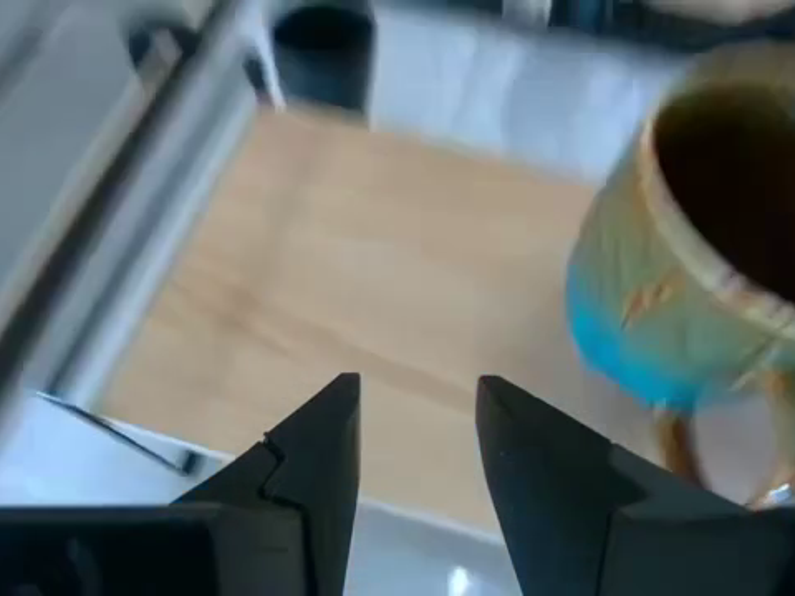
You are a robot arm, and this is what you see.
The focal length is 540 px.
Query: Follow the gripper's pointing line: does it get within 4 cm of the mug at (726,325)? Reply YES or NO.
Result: NO
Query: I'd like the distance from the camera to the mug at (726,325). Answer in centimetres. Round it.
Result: 12
